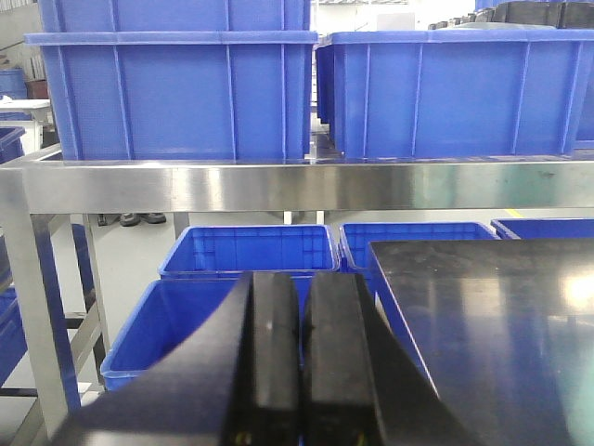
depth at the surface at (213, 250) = 52.7 in
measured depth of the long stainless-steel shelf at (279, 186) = 22.4 in
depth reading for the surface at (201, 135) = 23.2 in
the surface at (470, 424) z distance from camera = 12.1 in
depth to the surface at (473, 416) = 12.4 in
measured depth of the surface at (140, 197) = 22.3 in
